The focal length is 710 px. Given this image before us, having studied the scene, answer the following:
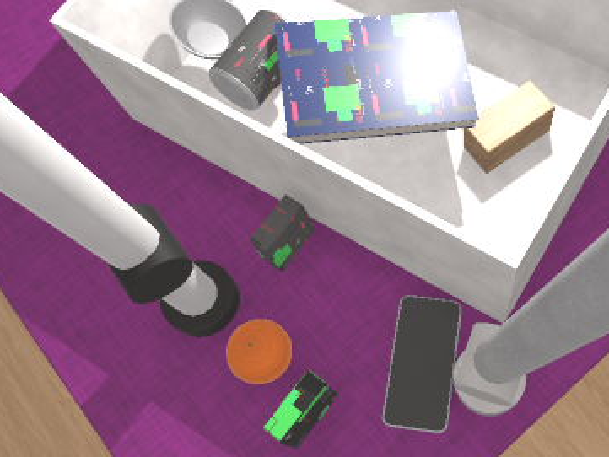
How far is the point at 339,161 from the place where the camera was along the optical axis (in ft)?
3.211

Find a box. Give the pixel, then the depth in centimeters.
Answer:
(282, 233), 87.5 centimeters

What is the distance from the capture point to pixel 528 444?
1.407 meters

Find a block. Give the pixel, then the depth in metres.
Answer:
[508,127], 0.877 metres

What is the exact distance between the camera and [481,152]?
0.892 meters

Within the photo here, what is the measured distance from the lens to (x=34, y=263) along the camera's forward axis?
40.06 inches

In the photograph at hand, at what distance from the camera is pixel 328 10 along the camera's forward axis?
107.5cm

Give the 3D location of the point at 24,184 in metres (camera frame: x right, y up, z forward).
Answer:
(-0.200, 0.031, 0.561)

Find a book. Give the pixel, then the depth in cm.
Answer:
(373, 76), 85.3 cm

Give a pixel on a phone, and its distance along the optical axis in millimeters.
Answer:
(422, 365), 849 millimeters

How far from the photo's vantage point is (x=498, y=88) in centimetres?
97.0

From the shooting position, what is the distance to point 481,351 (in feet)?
2.213

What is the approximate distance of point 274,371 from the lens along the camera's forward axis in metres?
0.842
